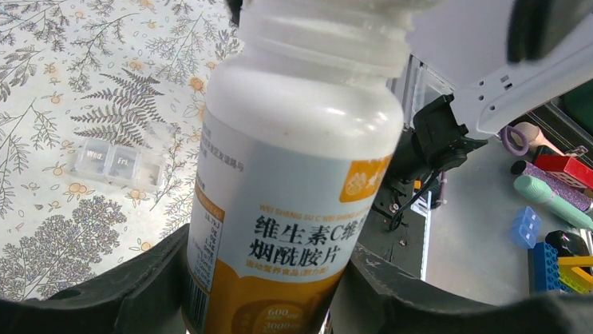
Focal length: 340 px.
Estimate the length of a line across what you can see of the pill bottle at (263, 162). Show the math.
True span ≈ 4.6 cm
Opposite edges: (199, 147), (377, 191)
Apparent span = √((377 − 199)² + (191 − 147)²) = 183 px
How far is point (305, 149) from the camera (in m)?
0.072
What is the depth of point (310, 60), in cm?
7.0
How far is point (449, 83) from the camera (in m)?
0.757
